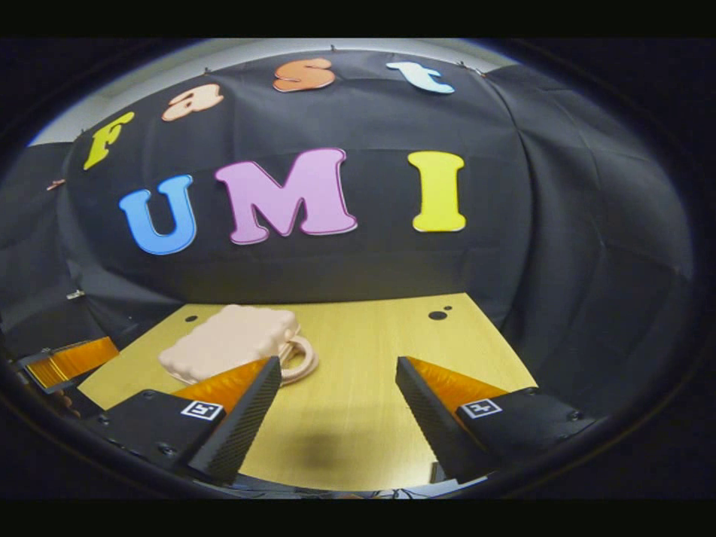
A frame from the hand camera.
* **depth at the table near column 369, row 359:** 464 mm
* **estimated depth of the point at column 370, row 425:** 282 mm
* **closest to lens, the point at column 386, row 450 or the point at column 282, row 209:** the point at column 386, row 450
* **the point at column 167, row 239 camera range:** 546 mm
